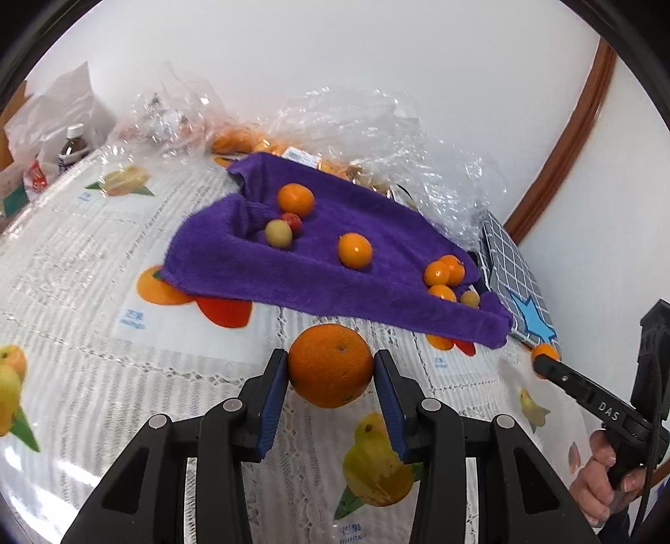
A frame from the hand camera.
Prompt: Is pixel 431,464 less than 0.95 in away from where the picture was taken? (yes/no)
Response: no

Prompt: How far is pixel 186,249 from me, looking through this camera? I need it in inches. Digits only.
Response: 5.9

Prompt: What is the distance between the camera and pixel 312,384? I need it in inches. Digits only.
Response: 4.2

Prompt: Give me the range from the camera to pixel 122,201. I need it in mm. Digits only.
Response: 176

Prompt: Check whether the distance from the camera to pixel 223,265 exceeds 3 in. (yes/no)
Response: yes

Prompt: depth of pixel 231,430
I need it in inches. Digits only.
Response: 2.6

